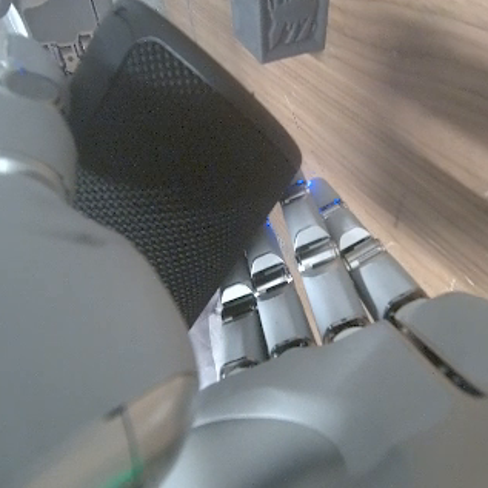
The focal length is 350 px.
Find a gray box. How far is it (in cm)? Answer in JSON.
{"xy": [279, 13], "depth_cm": 23.4}
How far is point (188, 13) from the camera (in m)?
0.576
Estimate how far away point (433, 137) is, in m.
0.198
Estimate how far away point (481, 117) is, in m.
0.168
